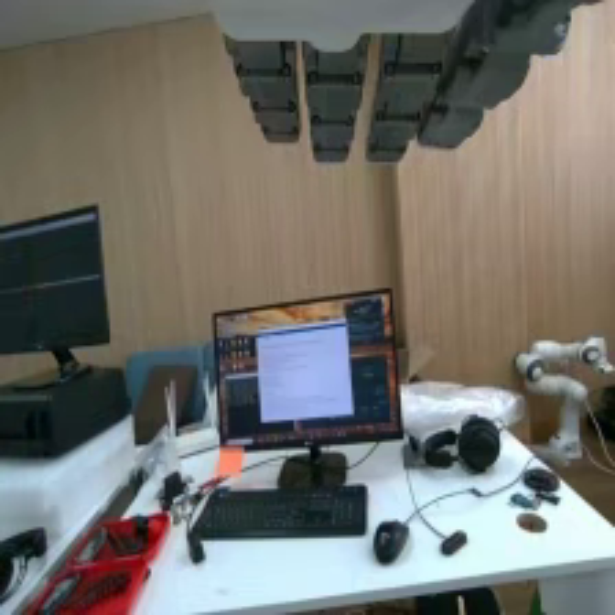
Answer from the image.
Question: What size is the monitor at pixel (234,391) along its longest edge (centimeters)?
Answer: Roughly 52.0 centimeters.

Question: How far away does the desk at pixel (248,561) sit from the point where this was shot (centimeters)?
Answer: Roughly 82.9 centimeters.

